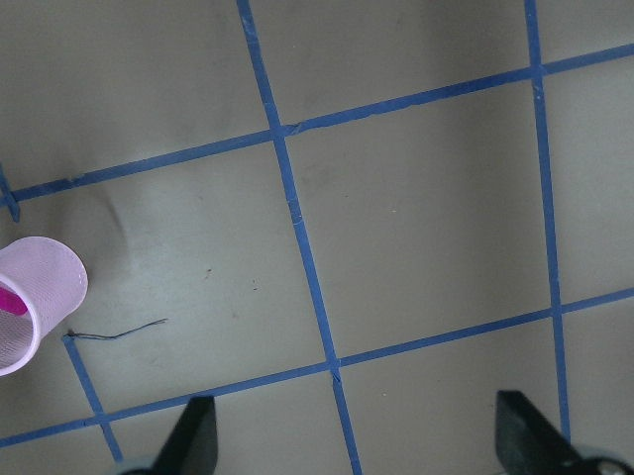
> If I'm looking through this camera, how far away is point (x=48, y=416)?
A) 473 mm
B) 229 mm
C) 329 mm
A)
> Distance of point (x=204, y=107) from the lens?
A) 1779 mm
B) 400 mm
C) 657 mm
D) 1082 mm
B)
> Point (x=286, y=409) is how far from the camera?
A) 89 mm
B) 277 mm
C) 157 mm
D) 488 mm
D)
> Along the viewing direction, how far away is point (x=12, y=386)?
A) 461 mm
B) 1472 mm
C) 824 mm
A)
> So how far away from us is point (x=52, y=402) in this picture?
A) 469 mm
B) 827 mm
A)
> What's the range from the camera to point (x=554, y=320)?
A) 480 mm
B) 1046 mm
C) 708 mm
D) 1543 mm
A)
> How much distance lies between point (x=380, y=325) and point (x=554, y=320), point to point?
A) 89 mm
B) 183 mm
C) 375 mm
B)
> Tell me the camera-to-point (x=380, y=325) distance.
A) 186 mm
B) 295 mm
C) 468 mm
C)
